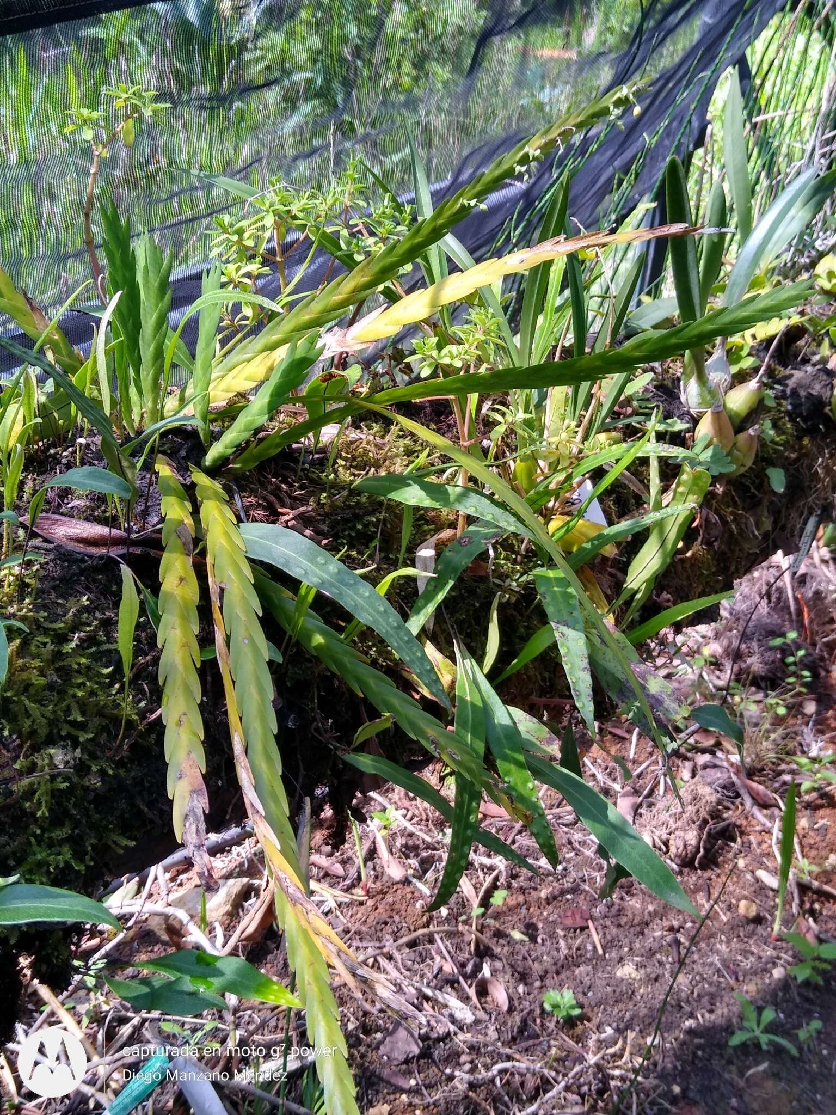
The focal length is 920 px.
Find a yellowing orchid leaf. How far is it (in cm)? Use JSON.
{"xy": [486, 277], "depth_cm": 52.6}
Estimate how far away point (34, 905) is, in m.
0.451
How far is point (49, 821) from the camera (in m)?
0.484
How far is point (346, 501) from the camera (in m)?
0.635
